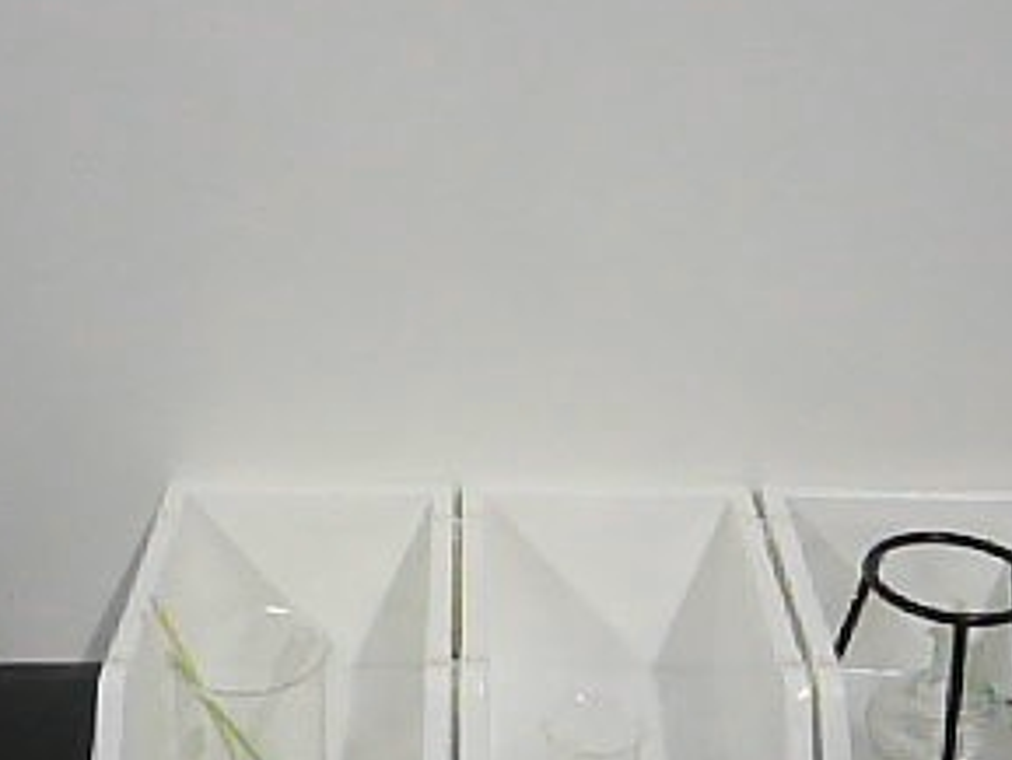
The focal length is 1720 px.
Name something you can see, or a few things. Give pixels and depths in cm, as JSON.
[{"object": "small clear glass beaker", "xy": [590, 758], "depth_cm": 87.3}, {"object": "black wire tripod stand", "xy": [940, 534], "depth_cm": 91.1}]
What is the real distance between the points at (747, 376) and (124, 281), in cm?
32.3
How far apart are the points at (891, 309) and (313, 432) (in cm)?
30.5
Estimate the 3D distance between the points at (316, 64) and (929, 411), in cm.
36.1
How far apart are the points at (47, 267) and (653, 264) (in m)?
0.30
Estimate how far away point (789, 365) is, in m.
0.89
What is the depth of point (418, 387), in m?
0.90
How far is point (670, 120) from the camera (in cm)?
84.0
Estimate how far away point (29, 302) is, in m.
0.88
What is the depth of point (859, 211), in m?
0.85
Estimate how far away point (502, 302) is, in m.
0.88
